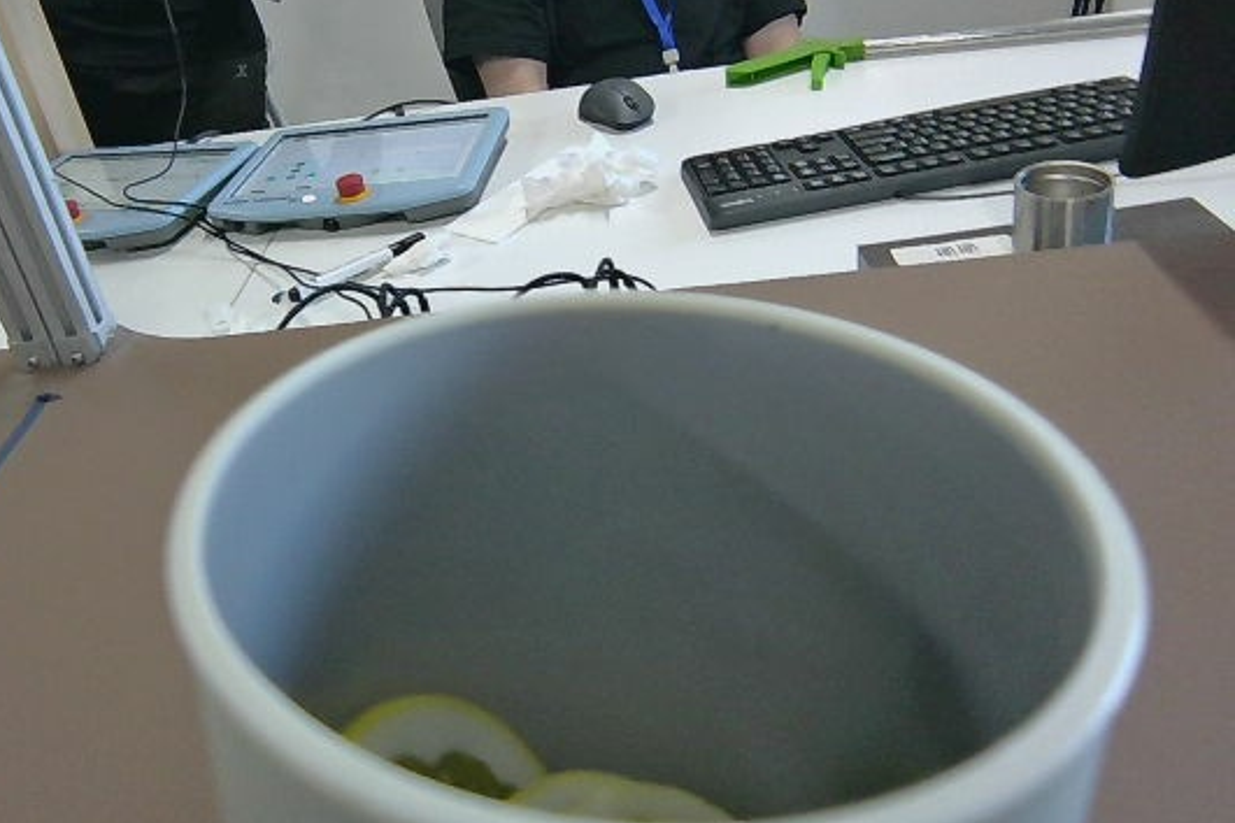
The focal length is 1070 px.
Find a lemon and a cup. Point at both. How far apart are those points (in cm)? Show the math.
Lemon: pixel (587, 793), depth ~ 14.1 cm
Cup: pixel (752, 556), depth ~ 14.6 cm
Difference across the image ~ 3.8 cm
Depth difference = 14.6 - 14.1 = 0.5 cm
Straight-line distance = sqrt(difference across the image**2 + depth difference**2) = sqrt(3.8**2 + 0.5**2) = 3.8 cm
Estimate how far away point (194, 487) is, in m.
0.12
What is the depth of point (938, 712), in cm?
13.2
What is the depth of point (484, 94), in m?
1.53
